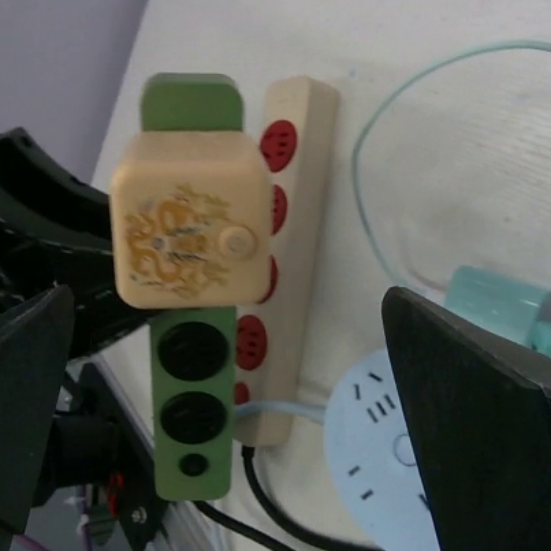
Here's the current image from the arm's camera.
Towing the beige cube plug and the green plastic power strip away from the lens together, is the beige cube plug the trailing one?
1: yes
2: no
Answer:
1: yes
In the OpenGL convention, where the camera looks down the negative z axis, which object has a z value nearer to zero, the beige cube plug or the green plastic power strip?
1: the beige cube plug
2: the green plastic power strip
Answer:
1: the beige cube plug
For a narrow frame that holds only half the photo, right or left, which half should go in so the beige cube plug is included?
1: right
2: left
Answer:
2: left
